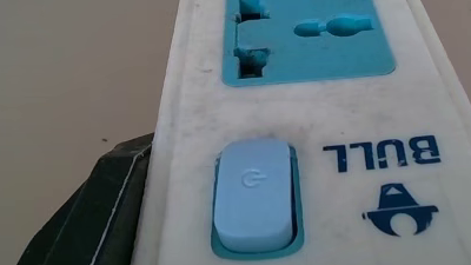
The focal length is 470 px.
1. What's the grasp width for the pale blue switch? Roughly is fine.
1 cm
